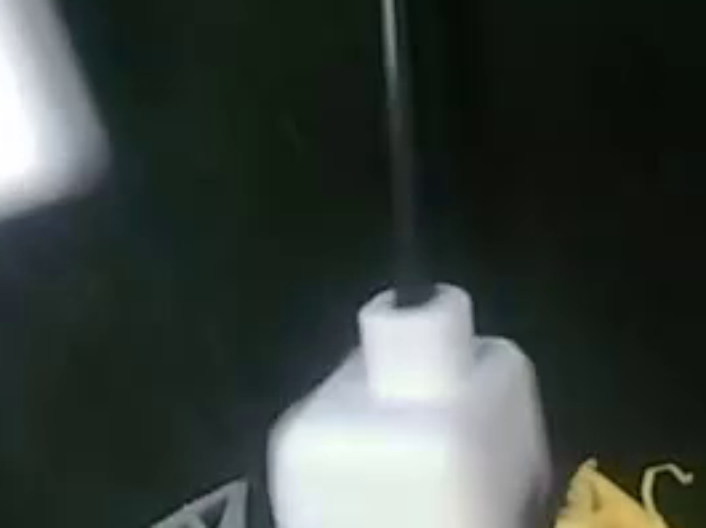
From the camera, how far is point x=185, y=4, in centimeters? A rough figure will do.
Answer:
13 cm, roughly.
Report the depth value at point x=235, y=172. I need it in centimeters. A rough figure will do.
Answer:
Roughly 13 cm from the viewpoint.
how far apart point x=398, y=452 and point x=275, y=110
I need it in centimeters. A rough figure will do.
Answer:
~4 cm
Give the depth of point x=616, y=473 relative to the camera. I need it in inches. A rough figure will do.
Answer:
About 5 in from the camera.
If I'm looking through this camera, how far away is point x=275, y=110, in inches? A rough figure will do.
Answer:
Point x=275, y=110 sits about 5 in away.
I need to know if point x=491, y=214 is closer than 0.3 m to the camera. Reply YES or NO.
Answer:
YES
